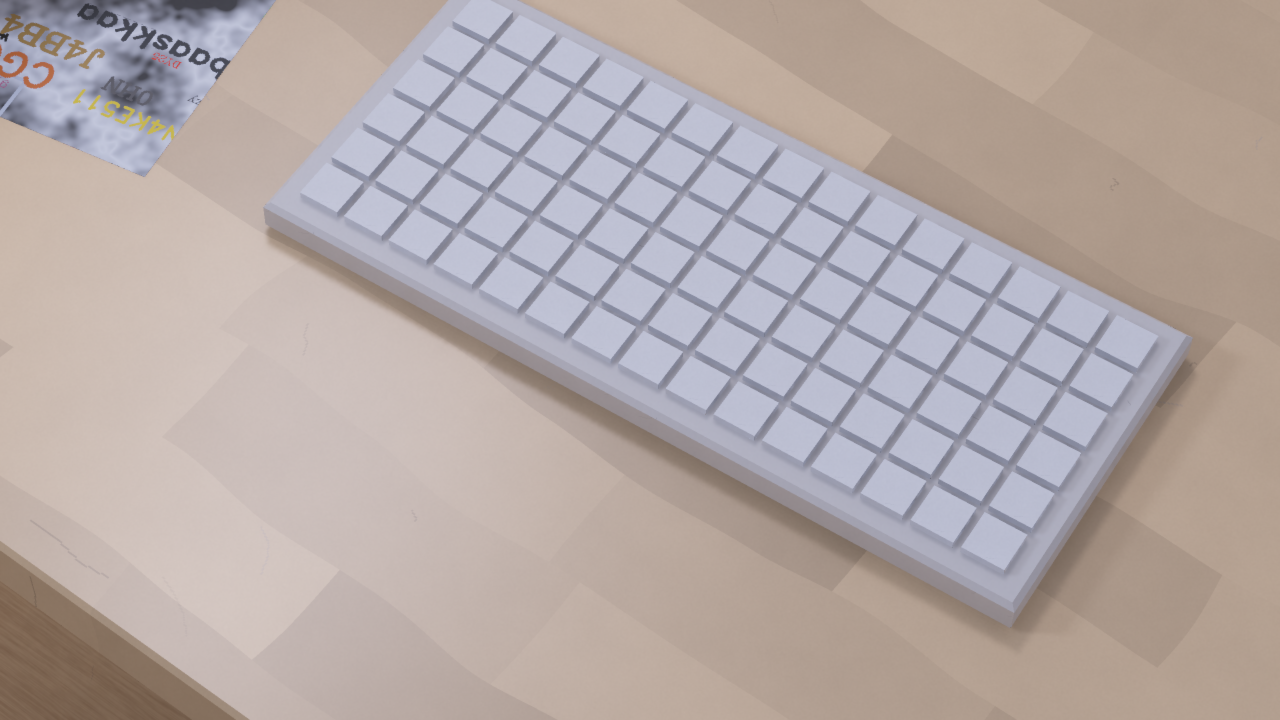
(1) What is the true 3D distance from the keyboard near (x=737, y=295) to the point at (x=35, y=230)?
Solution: 25.1 centimetres
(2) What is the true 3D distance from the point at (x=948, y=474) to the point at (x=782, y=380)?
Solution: 6.6 centimetres
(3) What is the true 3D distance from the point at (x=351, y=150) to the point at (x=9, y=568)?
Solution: 19.2 centimetres
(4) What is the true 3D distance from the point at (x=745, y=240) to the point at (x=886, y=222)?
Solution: 5.0 centimetres
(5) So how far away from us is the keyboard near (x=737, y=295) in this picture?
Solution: 104.6 centimetres
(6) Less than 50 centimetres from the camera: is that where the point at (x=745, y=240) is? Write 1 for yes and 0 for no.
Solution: 0
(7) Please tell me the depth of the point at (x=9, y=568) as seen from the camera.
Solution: 101.1 centimetres
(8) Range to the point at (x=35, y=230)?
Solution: 107.7 centimetres
